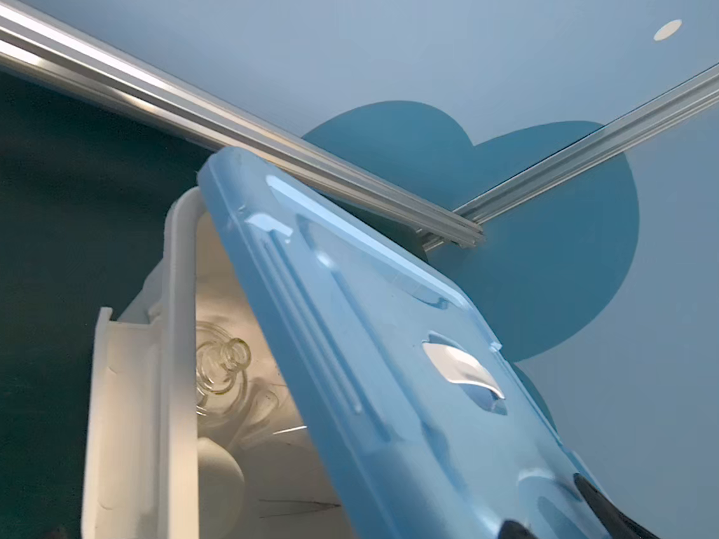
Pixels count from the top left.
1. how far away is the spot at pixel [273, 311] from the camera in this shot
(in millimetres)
approx. 153 millimetres
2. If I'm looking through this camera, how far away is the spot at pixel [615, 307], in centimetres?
approx. 69.8 centimetres
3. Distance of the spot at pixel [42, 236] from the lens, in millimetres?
approx. 290 millimetres
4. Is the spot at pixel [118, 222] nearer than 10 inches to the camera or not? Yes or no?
no
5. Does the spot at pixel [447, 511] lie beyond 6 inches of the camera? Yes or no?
no
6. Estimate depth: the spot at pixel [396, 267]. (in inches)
approx. 12.1 inches
